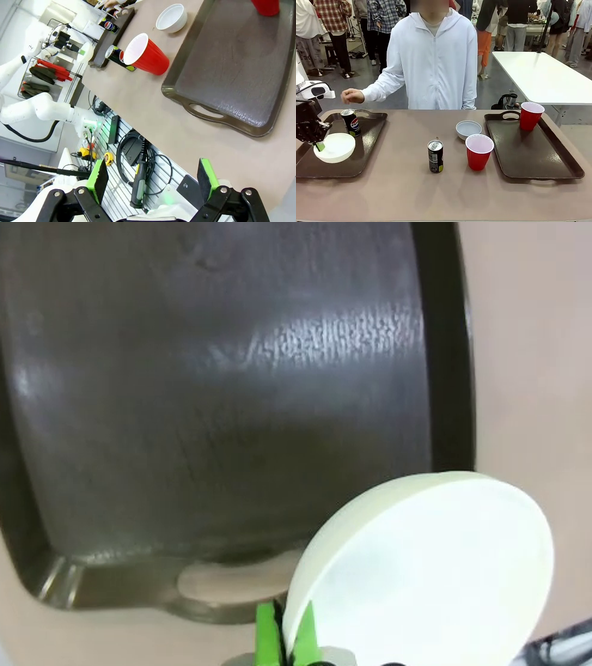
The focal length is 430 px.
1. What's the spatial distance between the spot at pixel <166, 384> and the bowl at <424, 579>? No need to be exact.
~17 cm
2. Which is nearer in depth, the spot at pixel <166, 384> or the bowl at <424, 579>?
The bowl at <424, 579>
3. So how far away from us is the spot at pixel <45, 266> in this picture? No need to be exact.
~20 cm
